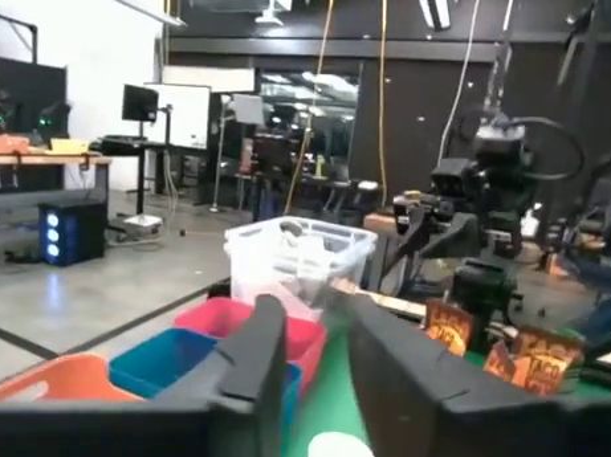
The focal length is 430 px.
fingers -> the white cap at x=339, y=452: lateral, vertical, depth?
Looks like 0.04 metres right, 0.18 metres down and 0.13 metres forward.

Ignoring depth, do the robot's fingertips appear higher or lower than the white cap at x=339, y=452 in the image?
The robot's fingertips are higher in the image.

